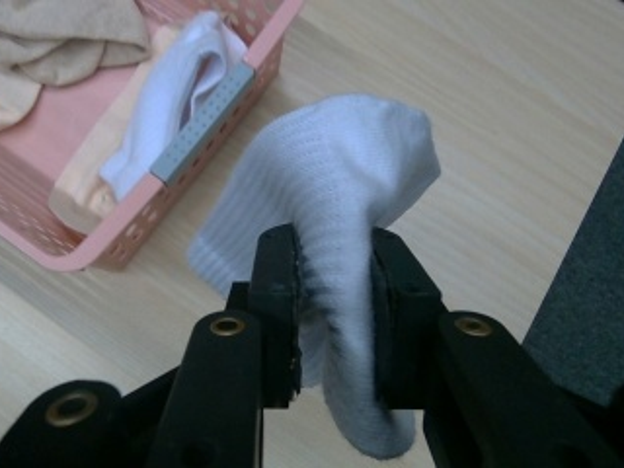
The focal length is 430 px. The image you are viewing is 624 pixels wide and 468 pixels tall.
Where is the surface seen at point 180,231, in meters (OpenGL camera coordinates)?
(-0.090, 0.002, -0.286)

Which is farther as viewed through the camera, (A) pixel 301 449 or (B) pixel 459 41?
(B) pixel 459 41

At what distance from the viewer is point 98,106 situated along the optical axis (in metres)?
0.296

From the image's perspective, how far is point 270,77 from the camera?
304mm

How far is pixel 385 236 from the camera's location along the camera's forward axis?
0.332 ft

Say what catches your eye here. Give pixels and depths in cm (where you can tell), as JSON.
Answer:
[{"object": "white sock", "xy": [326, 195], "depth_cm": 9.8}, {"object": "pink basket", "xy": [119, 242]}]

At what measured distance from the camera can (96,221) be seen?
0.273m

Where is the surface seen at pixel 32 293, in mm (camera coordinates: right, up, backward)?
(-182, -39, -265)

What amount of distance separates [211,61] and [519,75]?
0.252 meters

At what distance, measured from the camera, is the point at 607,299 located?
1018 mm

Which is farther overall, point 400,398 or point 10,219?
point 10,219

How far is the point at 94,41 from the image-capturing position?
28.8 cm

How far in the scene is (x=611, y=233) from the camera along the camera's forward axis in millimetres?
1054

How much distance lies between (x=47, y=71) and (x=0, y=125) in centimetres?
5.0

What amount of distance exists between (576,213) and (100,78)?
1.197 ft

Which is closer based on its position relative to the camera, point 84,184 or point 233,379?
point 233,379

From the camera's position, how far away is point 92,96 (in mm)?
297

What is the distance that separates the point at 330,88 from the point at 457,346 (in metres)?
0.287
